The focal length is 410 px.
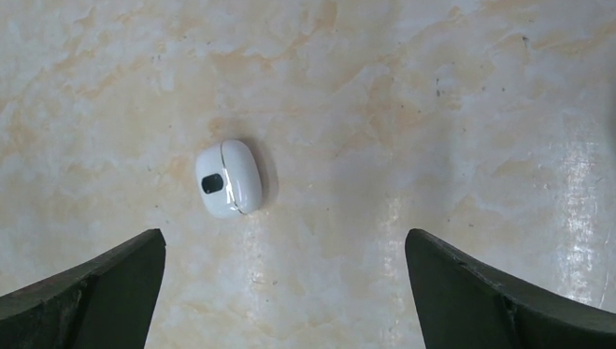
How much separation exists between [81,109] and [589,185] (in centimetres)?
37.9

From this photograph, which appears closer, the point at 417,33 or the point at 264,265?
the point at 417,33

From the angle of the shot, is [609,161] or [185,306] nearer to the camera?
[609,161]

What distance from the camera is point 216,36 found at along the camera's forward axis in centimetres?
29.5

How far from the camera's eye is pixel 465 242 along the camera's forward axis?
0.247 m

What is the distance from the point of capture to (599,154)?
219 mm

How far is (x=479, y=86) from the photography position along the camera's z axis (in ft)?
0.777

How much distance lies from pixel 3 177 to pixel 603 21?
1.648 ft

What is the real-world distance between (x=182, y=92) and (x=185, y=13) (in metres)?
0.058

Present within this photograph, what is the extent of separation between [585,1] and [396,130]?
11.7cm

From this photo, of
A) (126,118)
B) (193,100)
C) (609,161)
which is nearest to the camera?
(609,161)

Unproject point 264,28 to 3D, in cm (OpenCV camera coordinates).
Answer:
(-3.1, -10.1, 28.2)

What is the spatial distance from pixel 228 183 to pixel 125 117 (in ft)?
0.414

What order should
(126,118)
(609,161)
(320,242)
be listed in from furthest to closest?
(126,118) → (320,242) → (609,161)

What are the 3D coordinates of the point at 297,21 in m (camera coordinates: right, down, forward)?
(-0.007, -0.102, 0.273)

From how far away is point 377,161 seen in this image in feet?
0.858

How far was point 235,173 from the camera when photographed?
0.272 meters

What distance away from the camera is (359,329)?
0.275 metres

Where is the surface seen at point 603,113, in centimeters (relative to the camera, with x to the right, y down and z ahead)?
(15.6, -3.2, 21.7)

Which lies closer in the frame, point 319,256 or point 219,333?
point 319,256

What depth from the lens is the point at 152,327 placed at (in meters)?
0.340

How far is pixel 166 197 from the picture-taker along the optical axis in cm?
32.3

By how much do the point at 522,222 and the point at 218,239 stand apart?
0.680ft
